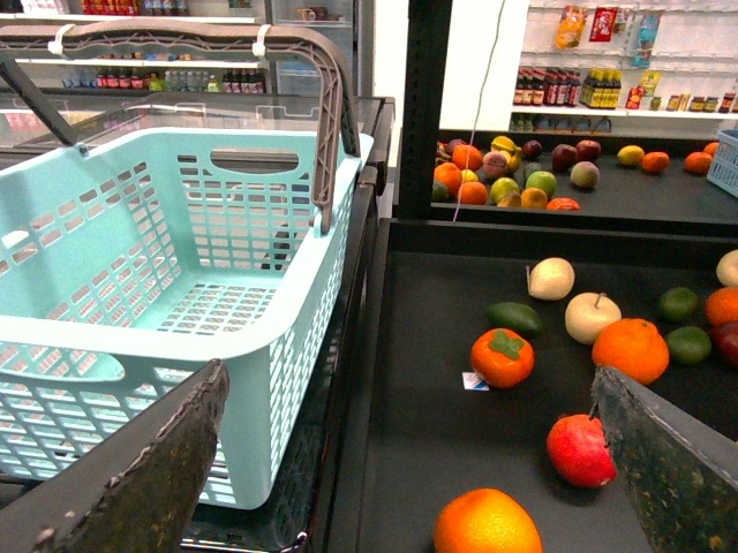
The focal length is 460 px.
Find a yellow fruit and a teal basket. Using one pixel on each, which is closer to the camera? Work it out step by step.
Yellow fruit: pixel (631, 154), depth: about 159.1 cm
Teal basket: pixel (723, 169), depth: about 143.3 cm
Depths: 143.3 < 159.1
Closer to the camera: teal basket
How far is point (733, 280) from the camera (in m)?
0.899
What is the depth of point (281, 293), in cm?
23.7
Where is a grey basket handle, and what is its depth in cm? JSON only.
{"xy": [228, 43], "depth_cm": 29.1}
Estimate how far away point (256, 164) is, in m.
0.538
